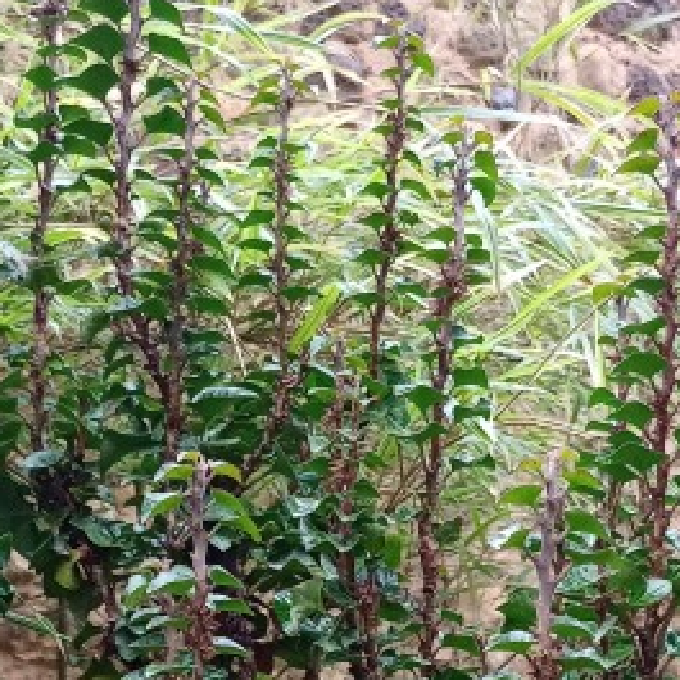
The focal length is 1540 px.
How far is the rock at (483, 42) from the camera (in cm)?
250.0
